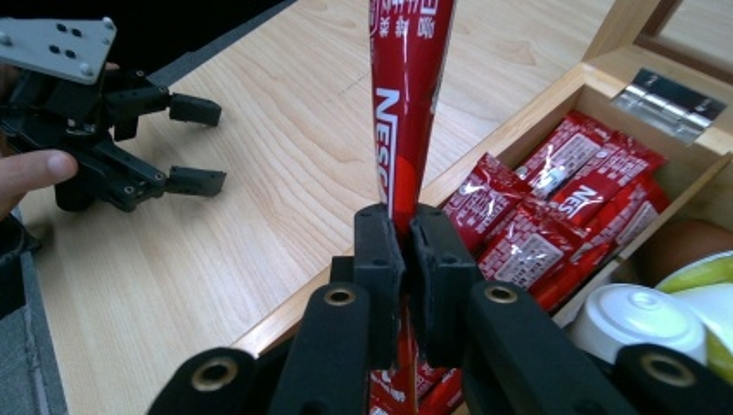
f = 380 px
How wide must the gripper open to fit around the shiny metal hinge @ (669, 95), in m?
Approx. 0.02 metres.
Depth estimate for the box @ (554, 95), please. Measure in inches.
Approx. 8 inches.
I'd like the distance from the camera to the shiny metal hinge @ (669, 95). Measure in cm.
Approx. 17 centimetres.
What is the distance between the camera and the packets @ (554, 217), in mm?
Approx. 153 millimetres.
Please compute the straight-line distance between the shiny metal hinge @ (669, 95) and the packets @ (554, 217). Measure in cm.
Approx. 9 centimetres.
